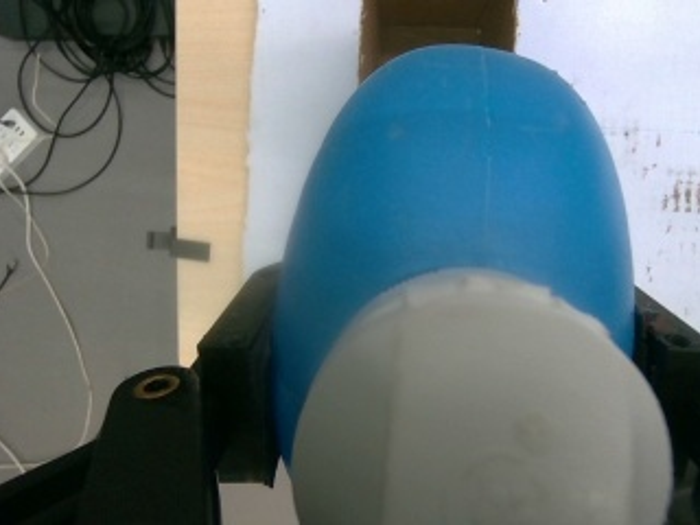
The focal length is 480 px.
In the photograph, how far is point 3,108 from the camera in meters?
1.215

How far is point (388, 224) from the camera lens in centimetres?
7.1

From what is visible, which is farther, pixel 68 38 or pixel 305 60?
pixel 68 38

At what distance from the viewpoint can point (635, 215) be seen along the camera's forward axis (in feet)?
1.480

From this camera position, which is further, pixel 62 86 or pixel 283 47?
pixel 62 86

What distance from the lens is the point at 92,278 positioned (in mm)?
1259

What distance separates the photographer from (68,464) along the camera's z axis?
68mm

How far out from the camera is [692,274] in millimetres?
451

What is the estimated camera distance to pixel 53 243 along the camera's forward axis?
4.132 ft

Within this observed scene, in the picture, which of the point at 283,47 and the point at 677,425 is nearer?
the point at 677,425

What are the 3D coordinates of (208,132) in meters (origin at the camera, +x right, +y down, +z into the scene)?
(-0.147, -0.137, 0.511)

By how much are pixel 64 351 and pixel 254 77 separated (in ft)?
3.710

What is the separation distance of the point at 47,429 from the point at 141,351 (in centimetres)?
37.9

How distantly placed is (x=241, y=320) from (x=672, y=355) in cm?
7.0

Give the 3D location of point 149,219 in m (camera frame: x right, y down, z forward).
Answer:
(-0.491, -0.106, 1.209)

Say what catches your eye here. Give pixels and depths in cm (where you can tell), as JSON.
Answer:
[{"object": "power strip", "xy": [5, 149], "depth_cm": 123.4}, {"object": "bottle", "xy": [458, 187]}, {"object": "white cap", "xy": [480, 403]}]

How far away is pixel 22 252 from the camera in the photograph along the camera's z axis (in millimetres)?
1275

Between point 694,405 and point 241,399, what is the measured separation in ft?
0.238
